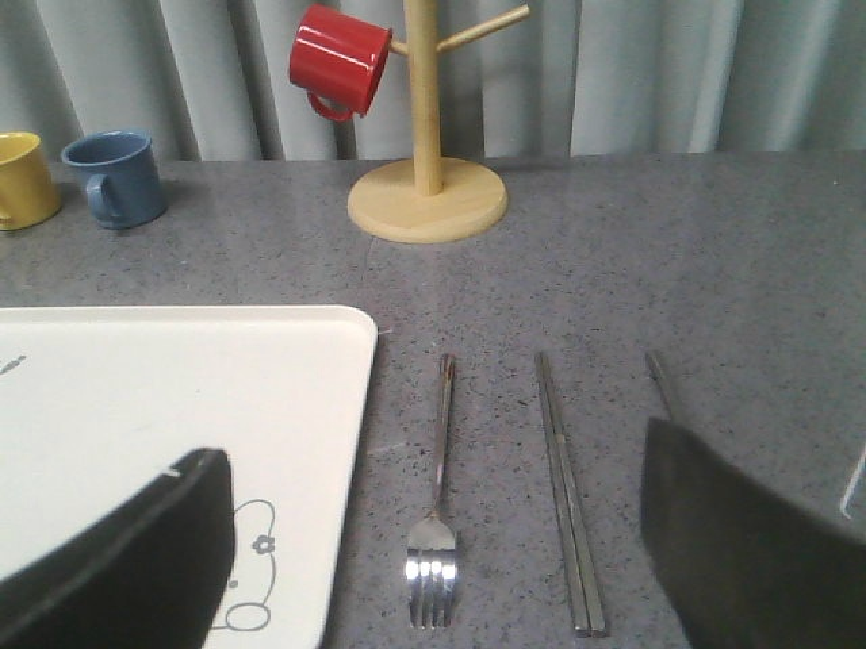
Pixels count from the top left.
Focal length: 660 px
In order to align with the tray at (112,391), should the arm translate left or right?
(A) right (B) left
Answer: (B) left
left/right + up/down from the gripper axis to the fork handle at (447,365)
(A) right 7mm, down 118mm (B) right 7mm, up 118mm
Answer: (A) right 7mm, down 118mm
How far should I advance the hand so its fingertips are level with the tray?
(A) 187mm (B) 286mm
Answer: (B) 286mm
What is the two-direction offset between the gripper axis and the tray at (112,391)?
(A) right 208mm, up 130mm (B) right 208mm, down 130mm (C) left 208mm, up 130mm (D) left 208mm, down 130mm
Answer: (D) left 208mm, down 130mm
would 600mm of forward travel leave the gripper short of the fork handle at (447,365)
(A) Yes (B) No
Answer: (B) No
